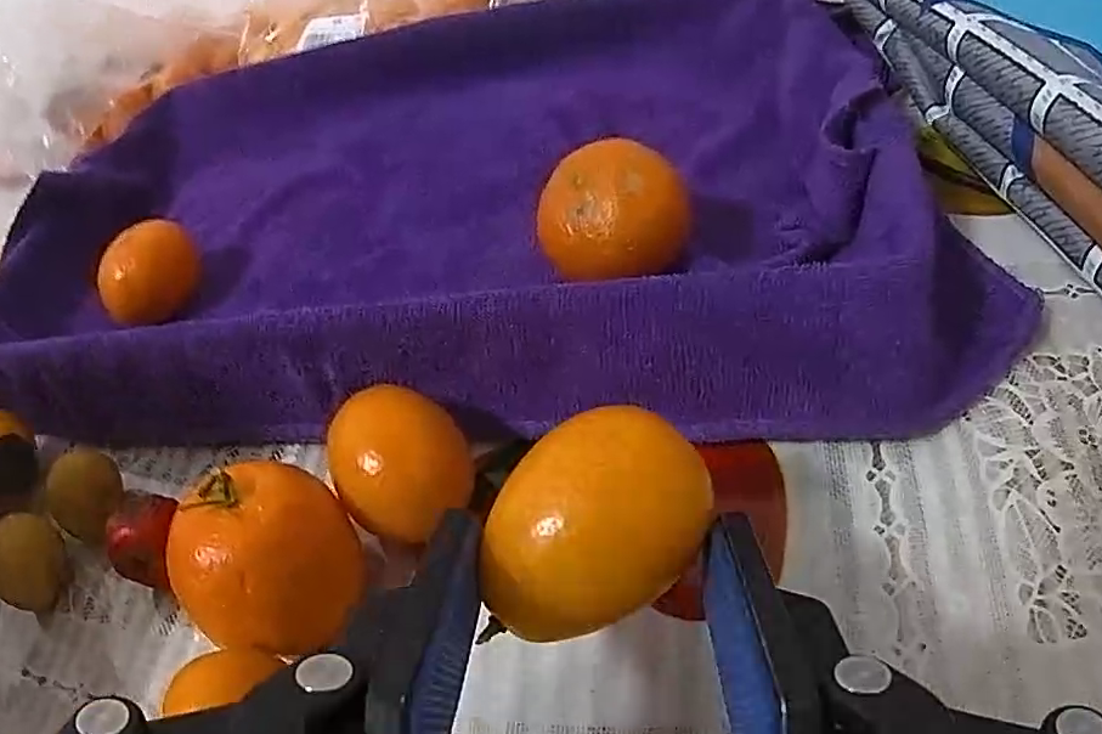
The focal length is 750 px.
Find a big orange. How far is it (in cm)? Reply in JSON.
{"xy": [594, 520], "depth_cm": 10.7}
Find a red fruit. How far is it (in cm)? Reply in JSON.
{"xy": [139, 535], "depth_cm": 15.2}
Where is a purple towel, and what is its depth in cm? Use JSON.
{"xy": [458, 198], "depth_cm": 25.7}
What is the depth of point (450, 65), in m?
0.323
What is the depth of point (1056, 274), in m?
0.184
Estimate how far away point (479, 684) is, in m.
0.136
